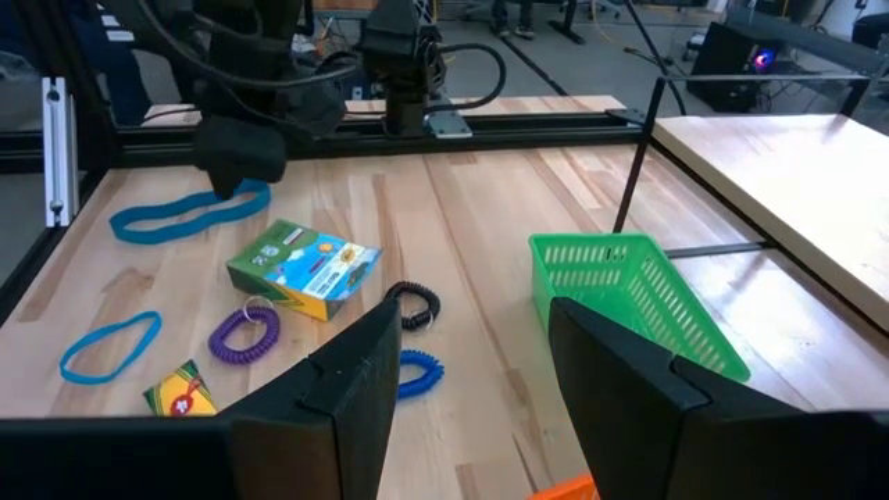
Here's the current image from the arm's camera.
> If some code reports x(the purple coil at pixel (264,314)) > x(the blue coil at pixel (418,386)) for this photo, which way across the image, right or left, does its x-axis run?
left
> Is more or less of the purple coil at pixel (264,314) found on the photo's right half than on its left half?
less
